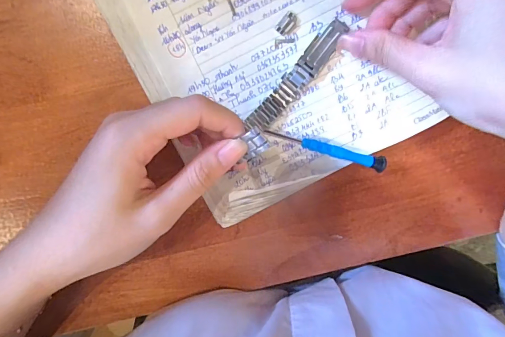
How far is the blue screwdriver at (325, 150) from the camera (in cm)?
21.3
